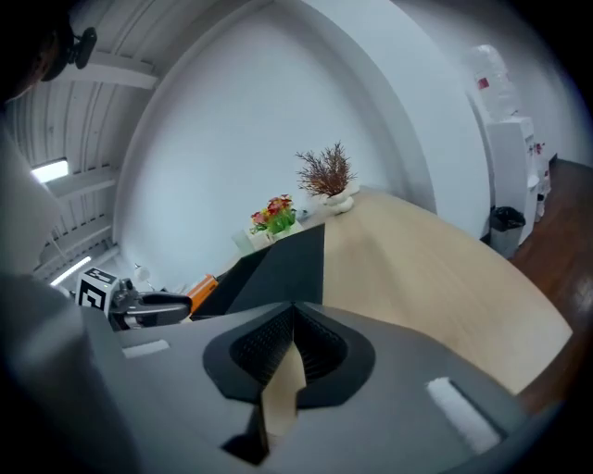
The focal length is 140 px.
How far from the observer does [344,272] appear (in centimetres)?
25.8

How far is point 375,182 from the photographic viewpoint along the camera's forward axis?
82.3cm

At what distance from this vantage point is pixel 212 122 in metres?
0.799

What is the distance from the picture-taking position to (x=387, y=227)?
305mm

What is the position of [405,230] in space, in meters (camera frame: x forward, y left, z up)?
(0.256, -0.233, 0.007)

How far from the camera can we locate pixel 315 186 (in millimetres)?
545

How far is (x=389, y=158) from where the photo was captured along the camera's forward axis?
74.9 cm

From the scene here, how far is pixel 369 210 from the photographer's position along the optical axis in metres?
0.441

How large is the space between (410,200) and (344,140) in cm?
61.5

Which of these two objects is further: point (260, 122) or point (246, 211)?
point (246, 211)

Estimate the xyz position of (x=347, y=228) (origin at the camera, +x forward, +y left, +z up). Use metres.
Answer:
(0.414, -0.156, 0.019)

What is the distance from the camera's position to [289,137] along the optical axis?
2.623 feet

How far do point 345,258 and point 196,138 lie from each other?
134.9cm

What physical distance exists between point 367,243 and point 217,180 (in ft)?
3.671

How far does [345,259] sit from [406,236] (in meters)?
0.137

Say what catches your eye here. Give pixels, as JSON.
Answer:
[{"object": "lid", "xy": [277, 263]}]

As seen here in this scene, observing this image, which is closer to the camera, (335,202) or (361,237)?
(361,237)

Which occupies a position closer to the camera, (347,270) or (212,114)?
(347,270)
